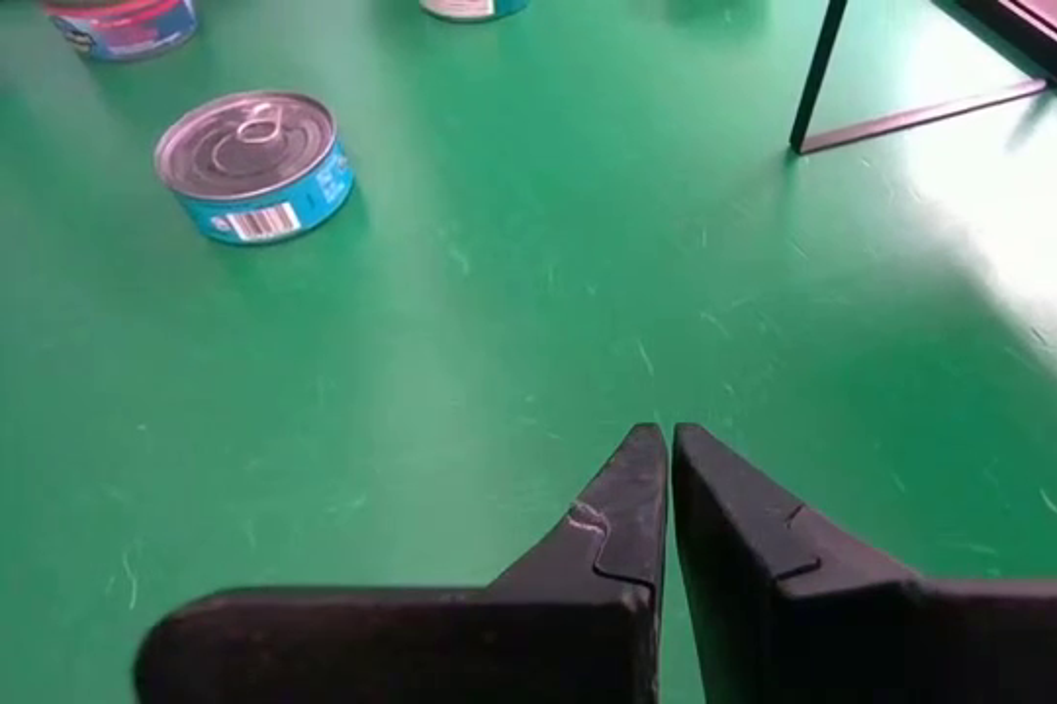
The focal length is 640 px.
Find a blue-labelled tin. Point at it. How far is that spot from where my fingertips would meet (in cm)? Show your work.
Where the fingertips would meet: pixel (682, 456), depth ≈ 10.9 cm
Blue-labelled tin: pixel (255, 169), depth ≈ 30.5 cm
Forward = object depth - fingertip depth = 30.5 - 10.9 = 19.6 cm
Right of the fingertips ≈ -18.6 cm
Down from the fingertips ≈ -10.4 cm
Total distance = √(forward² + right² + down²) = √(19.6² + (-18.6)² + (-10.4)²) = 29.0 cm
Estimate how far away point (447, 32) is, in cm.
43.9
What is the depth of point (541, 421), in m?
0.263
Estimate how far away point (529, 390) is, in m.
0.272
